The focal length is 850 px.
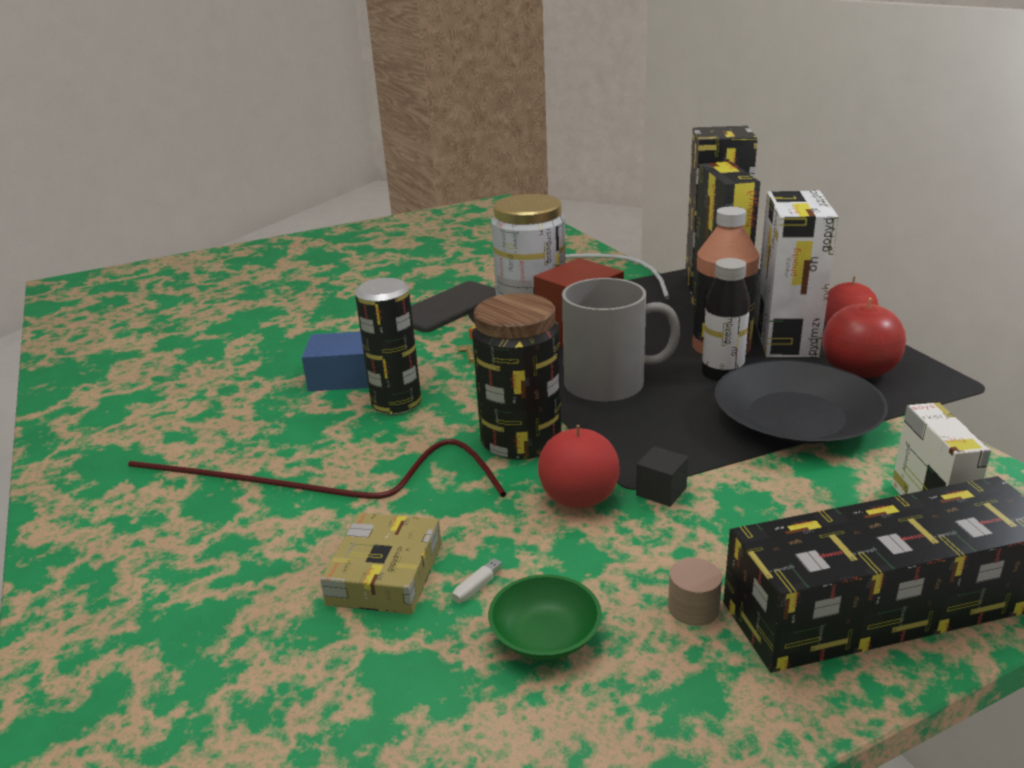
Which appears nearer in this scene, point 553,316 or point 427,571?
point 427,571

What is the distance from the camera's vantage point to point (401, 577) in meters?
0.616

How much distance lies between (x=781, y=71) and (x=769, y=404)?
69.9cm

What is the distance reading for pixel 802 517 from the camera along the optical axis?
0.588 m

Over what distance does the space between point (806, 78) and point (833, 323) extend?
1.843 feet

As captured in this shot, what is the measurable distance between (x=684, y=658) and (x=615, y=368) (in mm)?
353

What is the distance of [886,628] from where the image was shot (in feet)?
1.841

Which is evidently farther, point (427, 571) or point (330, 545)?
point (330, 545)

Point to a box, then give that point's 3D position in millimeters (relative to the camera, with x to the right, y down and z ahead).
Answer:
(382, 563), at (-96, 133, 630)

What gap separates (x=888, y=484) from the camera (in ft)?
2.396

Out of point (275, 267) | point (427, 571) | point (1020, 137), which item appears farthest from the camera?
point (275, 267)

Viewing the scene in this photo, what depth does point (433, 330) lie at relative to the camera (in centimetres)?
105.8

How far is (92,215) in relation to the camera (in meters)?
3.455

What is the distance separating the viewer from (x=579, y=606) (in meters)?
0.603

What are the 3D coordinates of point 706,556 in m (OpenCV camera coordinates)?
(0.151, 0.134, 0.659)

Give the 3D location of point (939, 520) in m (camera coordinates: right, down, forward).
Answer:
(0.291, 0.093, 0.578)

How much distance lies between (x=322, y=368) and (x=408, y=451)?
170 millimetres

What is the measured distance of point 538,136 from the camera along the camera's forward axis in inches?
114.40
